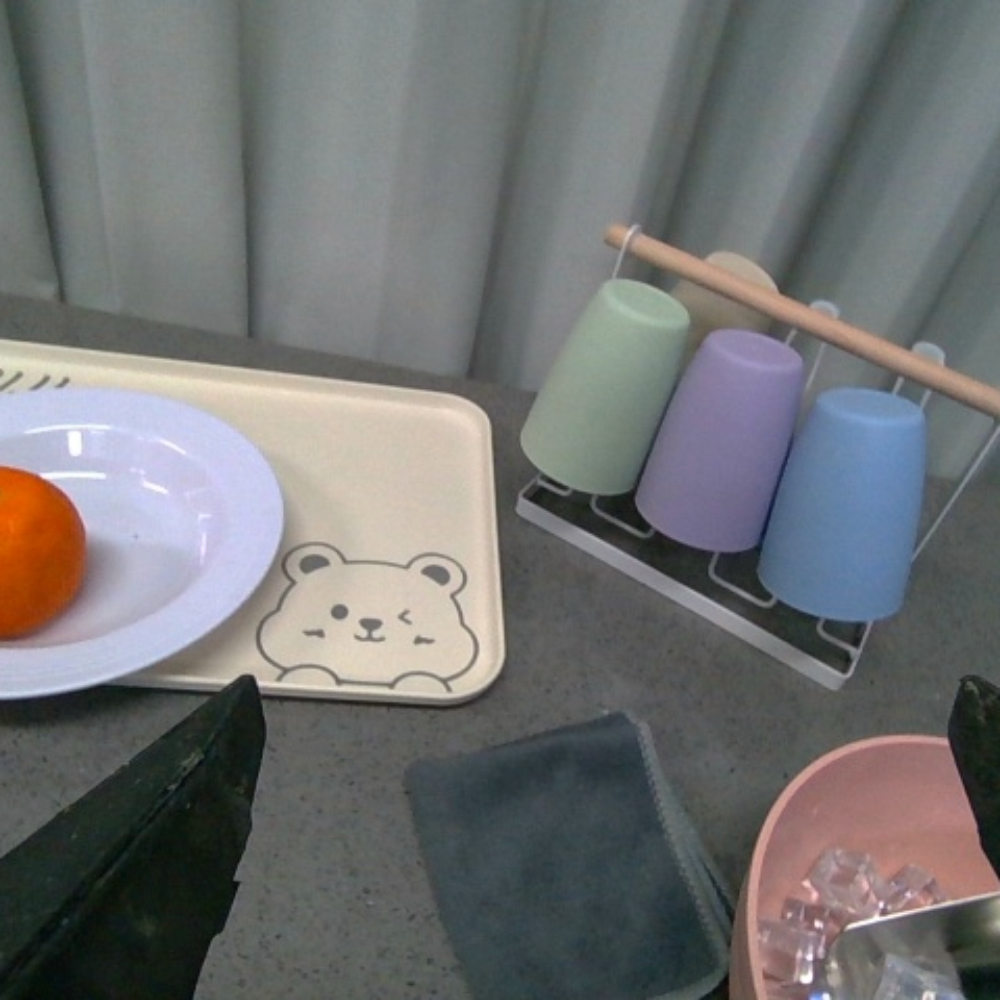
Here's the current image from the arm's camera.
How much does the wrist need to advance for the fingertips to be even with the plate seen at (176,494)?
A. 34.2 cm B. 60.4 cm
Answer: A.
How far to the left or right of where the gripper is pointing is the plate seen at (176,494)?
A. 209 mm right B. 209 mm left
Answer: B.
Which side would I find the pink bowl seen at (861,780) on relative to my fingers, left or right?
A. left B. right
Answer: B.
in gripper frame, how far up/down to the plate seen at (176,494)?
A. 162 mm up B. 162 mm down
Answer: B.
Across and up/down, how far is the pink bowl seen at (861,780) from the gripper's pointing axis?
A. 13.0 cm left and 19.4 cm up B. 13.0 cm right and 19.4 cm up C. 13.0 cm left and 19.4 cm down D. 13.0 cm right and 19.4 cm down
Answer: D.
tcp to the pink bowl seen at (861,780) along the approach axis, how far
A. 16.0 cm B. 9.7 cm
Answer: A.
